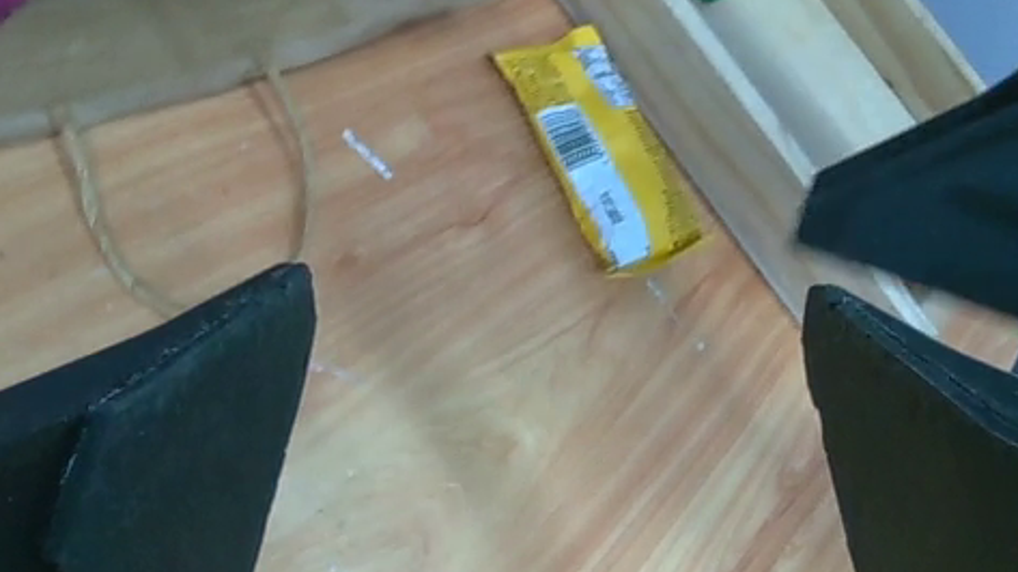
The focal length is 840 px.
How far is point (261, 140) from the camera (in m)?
0.315
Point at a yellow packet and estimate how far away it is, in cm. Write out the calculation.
Pixel: (620, 181)
Edges: (549, 45), (662, 263)
Size in pixels = sqrt((662 - 549)**2 + (263 - 45)**2) = 246 px
Actual size ~ 11.6 cm
Depth = focal length * actual size / size in pixels = 840 * 11.6 / 246 = 39.6 cm
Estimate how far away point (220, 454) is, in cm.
11.1
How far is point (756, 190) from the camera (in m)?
0.409
